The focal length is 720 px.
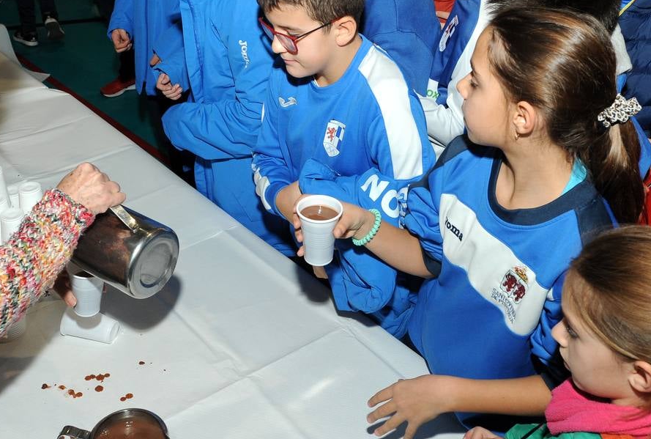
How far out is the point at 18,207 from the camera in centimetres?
190

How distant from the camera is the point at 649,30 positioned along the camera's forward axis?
2.70 meters

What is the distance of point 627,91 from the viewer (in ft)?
9.04

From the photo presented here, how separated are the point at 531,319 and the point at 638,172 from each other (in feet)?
1.49

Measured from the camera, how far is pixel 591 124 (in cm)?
154

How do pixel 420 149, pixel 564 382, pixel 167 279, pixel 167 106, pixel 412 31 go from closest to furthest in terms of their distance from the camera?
pixel 564 382 → pixel 167 279 → pixel 420 149 → pixel 412 31 → pixel 167 106

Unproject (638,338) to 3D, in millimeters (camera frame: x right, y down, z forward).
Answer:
(510, 194, 1178)

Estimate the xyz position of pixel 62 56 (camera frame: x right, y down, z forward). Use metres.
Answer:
(-2.17, -1.34, 5.88)

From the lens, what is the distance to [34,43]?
6.00m

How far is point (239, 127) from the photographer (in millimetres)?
2579

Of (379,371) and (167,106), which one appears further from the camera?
(167,106)

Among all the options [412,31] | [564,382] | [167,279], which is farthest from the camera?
[412,31]

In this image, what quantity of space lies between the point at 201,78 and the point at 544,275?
175cm

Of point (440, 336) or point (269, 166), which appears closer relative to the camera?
point (440, 336)

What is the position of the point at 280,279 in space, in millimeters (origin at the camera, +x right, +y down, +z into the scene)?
(-127, 170, 2064)

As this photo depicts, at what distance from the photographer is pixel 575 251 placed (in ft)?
4.97

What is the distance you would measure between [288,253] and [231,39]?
82 centimetres

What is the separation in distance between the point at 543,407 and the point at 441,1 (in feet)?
8.06

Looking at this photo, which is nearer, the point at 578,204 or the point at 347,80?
the point at 578,204

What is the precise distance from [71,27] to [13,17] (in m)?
0.63

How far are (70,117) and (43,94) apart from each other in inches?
10.1

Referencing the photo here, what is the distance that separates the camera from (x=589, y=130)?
154cm

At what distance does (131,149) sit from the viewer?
270 centimetres
